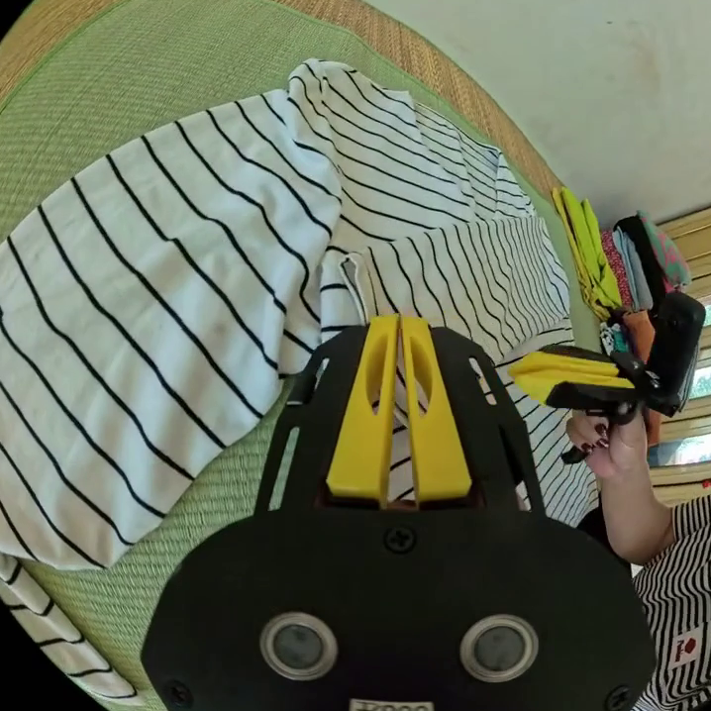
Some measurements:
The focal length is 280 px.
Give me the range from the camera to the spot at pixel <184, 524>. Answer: 4.4 in
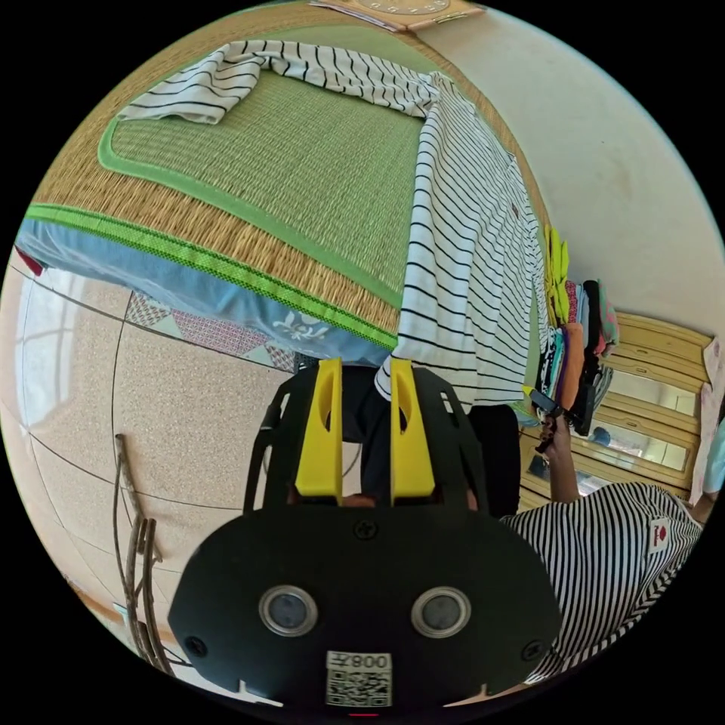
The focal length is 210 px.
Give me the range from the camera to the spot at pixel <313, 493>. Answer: 2.4 in
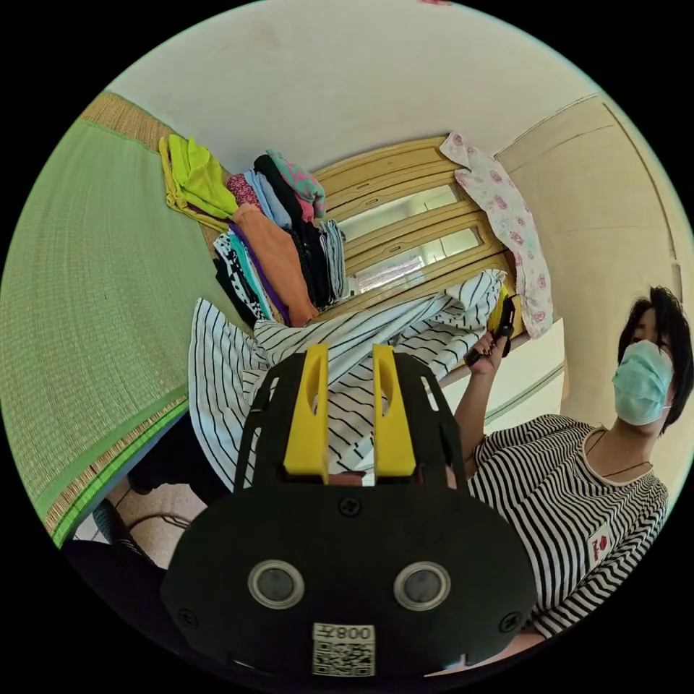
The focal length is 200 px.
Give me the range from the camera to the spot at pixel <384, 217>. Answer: 48.6 in
